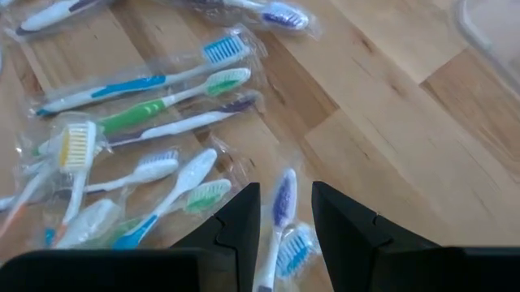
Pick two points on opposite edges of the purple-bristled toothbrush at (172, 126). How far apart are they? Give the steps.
Real size ≈ 10.7 cm
Edge pixels: (112, 146), (257, 98)
Size in pixels = sqrt((257 - 112)^2 + (146 - 98)^2) = 153 px
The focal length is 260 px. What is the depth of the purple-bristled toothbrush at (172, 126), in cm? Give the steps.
Distance from the camera = focal length * real size / size in pixels = 260 * 10.7 / 153 = 18.2 cm
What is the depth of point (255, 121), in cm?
17.2
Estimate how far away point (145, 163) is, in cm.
17.4
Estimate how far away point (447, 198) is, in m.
0.14
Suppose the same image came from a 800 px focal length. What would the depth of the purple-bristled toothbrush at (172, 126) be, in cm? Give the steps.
Distance from the camera = focal length * real size / size in pixels = 800 * 10.7 / 153 = 55.9 cm
